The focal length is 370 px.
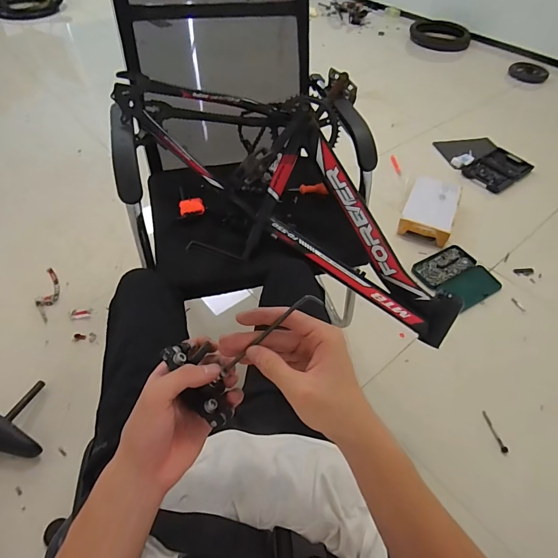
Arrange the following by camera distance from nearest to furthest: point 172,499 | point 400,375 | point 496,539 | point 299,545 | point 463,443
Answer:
point 299,545 → point 172,499 → point 496,539 → point 463,443 → point 400,375

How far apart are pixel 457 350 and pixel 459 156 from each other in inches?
44.27

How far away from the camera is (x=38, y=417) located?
102.2 centimetres

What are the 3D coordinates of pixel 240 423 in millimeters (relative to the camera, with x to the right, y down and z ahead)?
(-53, 196, 506)

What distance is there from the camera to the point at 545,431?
1032 millimetres

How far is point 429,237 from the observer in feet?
4.809

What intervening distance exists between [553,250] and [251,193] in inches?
51.22

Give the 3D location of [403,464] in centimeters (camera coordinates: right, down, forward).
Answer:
(10.4, 15.5, 31.4)

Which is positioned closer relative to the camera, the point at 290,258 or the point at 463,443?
the point at 290,258

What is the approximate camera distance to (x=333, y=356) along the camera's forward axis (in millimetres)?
310

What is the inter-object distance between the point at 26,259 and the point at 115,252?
31.6 cm

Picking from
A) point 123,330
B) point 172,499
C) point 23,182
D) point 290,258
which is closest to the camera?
point 172,499

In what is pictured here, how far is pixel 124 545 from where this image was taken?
0.294 m

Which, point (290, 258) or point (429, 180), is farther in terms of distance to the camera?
point (429, 180)

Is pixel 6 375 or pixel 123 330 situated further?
pixel 6 375

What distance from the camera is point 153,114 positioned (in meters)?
0.876

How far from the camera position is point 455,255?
1435 mm

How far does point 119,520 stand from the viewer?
296 mm

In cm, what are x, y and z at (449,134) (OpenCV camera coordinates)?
(91.7, -77.7, 201.3)

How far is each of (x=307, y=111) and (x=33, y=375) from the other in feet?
3.403

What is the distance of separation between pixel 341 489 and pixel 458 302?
50.9 centimetres

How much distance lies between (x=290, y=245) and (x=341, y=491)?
0.490 meters

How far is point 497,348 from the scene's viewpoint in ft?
3.932
